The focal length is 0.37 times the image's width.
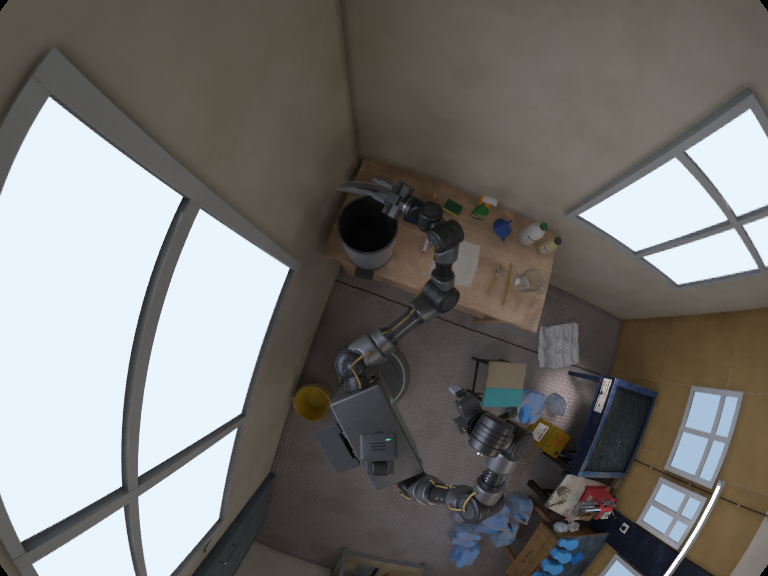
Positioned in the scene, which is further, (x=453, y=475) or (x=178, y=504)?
(x=453, y=475)

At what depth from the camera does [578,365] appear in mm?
2274

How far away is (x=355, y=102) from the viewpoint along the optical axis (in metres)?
1.080

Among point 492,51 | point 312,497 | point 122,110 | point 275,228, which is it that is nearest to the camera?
point 122,110

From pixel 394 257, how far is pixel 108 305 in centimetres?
126.1

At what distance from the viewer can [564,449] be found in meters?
1.968

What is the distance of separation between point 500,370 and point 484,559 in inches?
95.76

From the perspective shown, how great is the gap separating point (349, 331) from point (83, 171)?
2.134 metres

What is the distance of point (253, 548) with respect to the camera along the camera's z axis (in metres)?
1.846

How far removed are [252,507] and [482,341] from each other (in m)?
2.296

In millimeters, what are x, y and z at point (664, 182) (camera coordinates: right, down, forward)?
(1104, -415, 677)

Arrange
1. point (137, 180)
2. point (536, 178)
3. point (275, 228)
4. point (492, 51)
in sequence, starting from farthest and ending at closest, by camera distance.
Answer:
point (536, 178), point (275, 228), point (492, 51), point (137, 180)

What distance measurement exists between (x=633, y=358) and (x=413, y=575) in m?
3.138

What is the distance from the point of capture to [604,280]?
1.758 meters

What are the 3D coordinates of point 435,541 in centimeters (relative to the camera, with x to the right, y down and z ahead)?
(51.5, 253.4, 202.5)

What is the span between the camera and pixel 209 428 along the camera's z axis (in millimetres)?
821

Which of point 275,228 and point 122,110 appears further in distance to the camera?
point 275,228

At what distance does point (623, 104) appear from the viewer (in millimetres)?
532

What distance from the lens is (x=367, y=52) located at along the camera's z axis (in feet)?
2.538

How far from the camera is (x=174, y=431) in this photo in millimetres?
598

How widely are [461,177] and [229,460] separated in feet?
6.128

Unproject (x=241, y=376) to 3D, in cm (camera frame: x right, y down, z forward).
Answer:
(-57.8, 35.9, 102.1)

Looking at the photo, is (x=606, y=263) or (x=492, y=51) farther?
(x=606, y=263)
